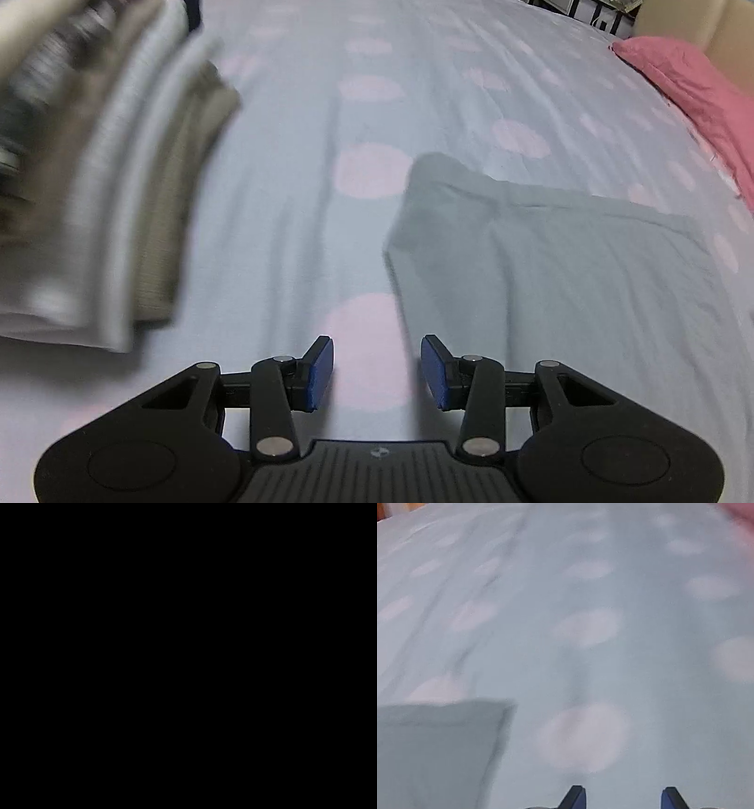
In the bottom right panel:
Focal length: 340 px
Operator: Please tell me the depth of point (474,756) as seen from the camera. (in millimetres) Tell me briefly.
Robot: Along the camera's viewing axis, point (474,756) is 264 millimetres out.
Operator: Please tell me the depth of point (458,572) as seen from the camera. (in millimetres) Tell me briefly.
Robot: Along the camera's viewing axis, point (458,572) is 557 millimetres out.
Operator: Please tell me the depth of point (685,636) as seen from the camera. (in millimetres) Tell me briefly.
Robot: Along the camera's viewing axis, point (685,636) is 342 millimetres out.
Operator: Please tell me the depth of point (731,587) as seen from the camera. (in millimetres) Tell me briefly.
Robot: Along the camera's viewing axis, point (731,587) is 412 millimetres out.
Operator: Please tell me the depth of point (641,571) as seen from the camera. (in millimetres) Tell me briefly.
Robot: Along the camera's viewing axis, point (641,571) is 464 millimetres out.
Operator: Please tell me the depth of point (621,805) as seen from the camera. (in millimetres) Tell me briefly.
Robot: Along the camera's viewing axis, point (621,805) is 212 millimetres out.
